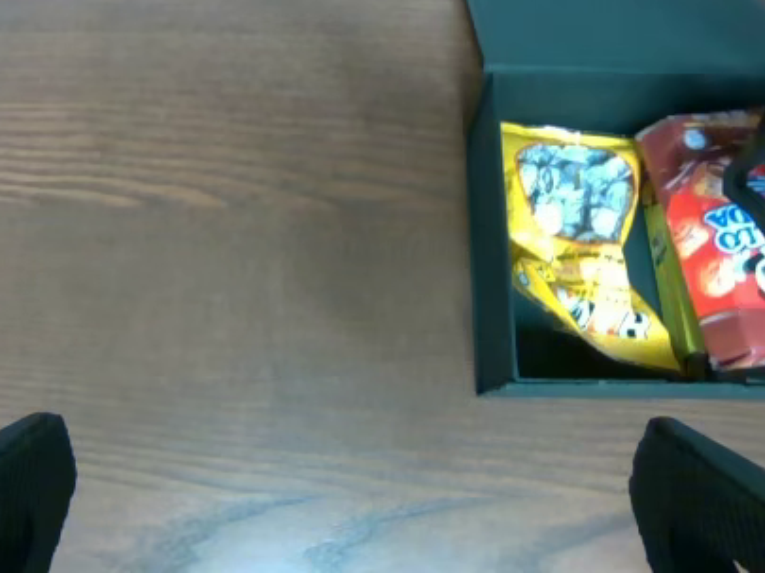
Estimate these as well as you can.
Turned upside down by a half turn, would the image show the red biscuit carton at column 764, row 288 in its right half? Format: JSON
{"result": "no"}
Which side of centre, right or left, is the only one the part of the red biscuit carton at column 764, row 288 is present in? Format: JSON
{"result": "right"}
